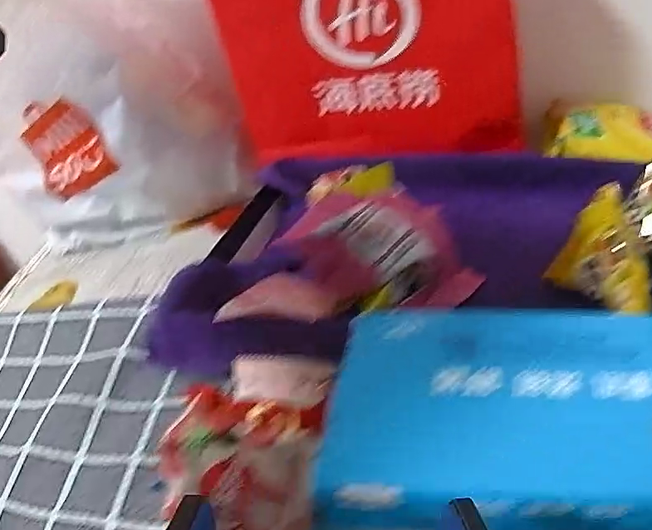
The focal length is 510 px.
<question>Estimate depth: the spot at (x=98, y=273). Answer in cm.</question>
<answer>43.3 cm</answer>
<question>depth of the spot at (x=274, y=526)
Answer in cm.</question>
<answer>17.1 cm</answer>
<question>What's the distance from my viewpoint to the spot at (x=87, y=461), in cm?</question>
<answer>24.9 cm</answer>
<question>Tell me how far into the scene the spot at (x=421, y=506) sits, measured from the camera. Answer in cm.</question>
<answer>14.6 cm</answer>
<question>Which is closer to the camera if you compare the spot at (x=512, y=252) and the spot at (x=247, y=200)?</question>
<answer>The spot at (x=512, y=252)</answer>
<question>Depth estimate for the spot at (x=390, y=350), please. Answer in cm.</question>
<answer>19.1 cm</answer>
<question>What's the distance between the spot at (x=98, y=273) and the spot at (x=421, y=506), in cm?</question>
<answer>37.8 cm</answer>
